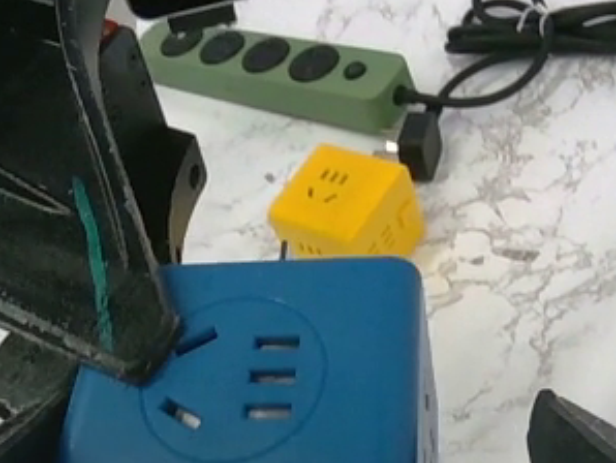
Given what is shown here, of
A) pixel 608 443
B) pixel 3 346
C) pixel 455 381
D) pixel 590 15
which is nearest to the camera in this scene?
pixel 608 443

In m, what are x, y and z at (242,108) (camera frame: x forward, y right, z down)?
(0.617, -0.049, -0.091)

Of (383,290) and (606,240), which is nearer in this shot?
(383,290)

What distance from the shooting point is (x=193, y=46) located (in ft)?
2.074

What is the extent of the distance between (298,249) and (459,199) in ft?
0.353

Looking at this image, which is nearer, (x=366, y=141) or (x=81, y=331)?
(x=81, y=331)

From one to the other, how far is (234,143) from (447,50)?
6.38 inches

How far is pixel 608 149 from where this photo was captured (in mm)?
485

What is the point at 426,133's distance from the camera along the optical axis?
1.611 feet

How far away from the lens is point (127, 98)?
0.773ft

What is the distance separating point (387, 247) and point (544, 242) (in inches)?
3.50

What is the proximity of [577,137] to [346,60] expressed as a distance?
0.160 m

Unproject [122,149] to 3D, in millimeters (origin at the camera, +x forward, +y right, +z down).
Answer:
(239, -54, -23)

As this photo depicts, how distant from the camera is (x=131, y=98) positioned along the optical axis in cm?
23.8

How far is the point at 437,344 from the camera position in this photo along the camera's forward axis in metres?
0.431

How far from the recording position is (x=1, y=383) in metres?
0.205

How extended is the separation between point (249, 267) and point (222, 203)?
0.415m

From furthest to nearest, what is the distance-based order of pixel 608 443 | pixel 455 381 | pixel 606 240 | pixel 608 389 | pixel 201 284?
pixel 606 240
pixel 455 381
pixel 608 389
pixel 201 284
pixel 608 443

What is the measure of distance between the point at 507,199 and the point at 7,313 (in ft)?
1.267

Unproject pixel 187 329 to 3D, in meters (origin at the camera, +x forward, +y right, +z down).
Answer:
(0.137, -0.020, 0.017)

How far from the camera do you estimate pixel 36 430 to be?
12.5 centimetres

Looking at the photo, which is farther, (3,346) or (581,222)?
(581,222)

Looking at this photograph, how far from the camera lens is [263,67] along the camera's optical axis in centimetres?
58.0
